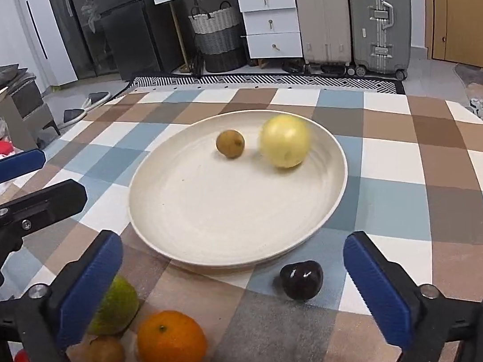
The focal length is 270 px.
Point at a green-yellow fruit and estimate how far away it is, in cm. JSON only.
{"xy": [116, 304], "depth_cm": 14.3}
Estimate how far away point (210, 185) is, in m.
0.260
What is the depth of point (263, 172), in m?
0.257
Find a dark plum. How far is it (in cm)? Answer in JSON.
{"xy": [302, 279], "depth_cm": 14.9}
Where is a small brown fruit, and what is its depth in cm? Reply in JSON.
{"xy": [229, 142], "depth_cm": 27.5}
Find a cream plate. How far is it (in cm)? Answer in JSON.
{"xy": [221, 220], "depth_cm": 22.3}
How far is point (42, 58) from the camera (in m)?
2.683
